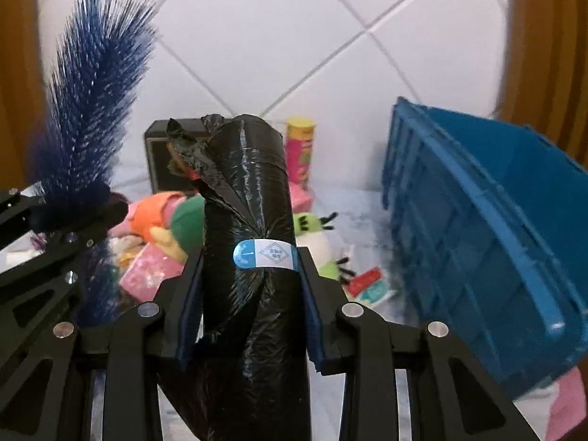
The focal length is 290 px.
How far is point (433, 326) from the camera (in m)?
0.06
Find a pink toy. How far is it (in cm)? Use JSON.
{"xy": [153, 265], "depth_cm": 43.1}
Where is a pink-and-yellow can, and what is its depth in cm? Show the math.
Position in the image: (299, 129)
Endpoints: (294, 182), (301, 117)
Size in pixels = √((301 - 294)² + (182 - 117)²) = 65 px
Real size ≈ 16.2 cm
Depth = focal length · real size / size in pixels = 290 · 16.2 / 65 = 72.3 cm
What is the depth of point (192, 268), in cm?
10.3
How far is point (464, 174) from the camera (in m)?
0.28
